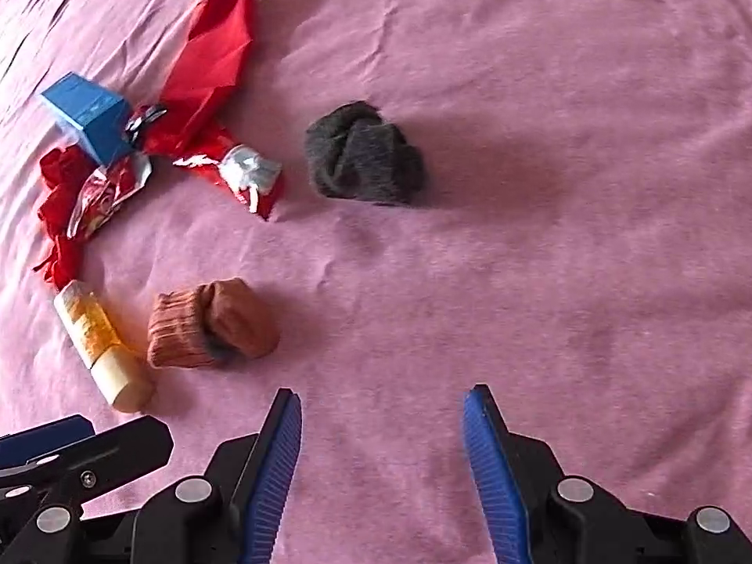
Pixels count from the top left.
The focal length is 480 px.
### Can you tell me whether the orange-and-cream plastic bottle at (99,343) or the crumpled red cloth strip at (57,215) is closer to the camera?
The orange-and-cream plastic bottle

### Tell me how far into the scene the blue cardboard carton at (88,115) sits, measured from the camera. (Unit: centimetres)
About 32.9 cm

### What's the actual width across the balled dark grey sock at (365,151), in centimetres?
About 6.8 cm

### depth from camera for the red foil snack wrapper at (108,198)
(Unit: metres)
About 0.355 m

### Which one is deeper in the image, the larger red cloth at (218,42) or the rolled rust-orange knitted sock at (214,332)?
The larger red cloth

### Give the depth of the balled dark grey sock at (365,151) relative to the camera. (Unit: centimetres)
About 24.6 cm

